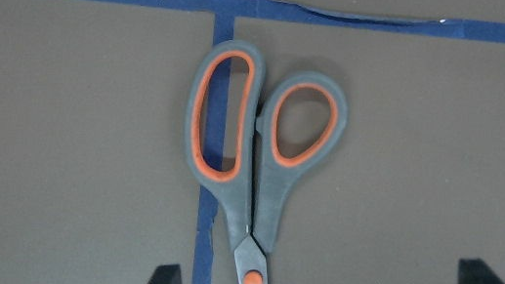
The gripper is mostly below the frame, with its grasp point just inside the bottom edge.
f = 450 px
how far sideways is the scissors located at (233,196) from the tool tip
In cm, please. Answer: Something like 3.6 cm to the left.
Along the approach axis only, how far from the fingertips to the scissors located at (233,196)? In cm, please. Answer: About 6.2 cm along the axis.
